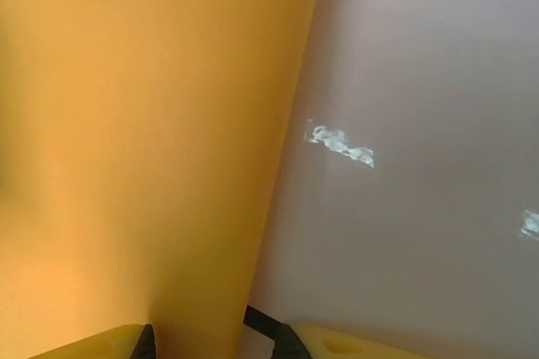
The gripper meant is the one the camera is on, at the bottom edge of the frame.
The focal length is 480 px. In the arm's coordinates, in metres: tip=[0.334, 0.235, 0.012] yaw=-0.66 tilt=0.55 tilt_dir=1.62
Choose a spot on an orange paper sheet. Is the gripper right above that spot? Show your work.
Orange paper sheet: at (117, 18)
Spot straight below the gripper: (222, 345)
Offset right in the image ≈ -0.018 m
Offset up in the image ≈ 0.064 m
Image right, in the arm's axes = (cos(yaw), sin(yaw)) = (cos(-0.66), sin(-0.66)) = (0.790, -0.613)
Image up, in the arm's axes = (-sin(yaw), cos(yaw)) = (0.613, 0.790)
Move = offset right · image right + offset up · image up = -0.018 · (0.790, -0.613) + 0.064 · (0.613, 0.790) = (0.025, 0.062) m
Goal = tip + move = (0.334, 0.235) + (0.025, 0.062) = (0.359, 0.297) m
Distance to move = √(0.025² + 0.062²) = 0.067 m
Lined up (within 0.02 m)? 0.067 ≥ 0.02, so no
